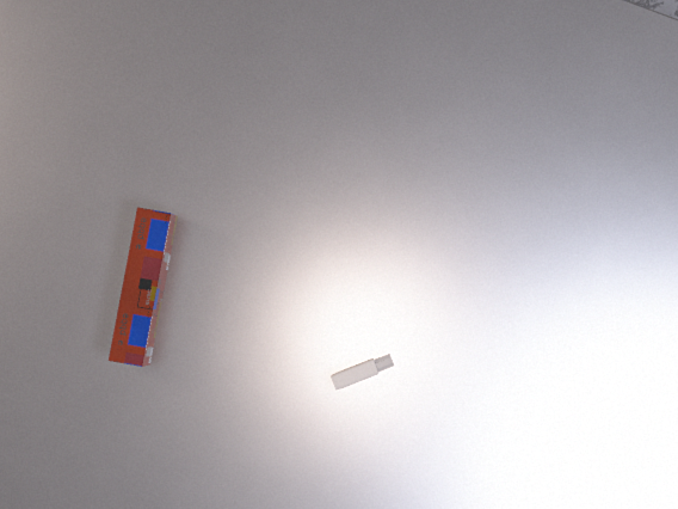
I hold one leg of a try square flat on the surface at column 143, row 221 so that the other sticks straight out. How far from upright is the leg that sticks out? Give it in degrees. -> 0°
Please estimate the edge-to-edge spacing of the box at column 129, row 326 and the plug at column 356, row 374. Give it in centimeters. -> 16cm
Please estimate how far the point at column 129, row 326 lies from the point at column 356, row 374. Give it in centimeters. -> 20cm
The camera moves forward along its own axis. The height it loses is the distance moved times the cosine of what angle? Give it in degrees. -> 3°
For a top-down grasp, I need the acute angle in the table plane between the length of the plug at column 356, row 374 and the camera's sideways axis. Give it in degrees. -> 21°
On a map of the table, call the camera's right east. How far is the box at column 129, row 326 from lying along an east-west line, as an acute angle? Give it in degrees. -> 80°
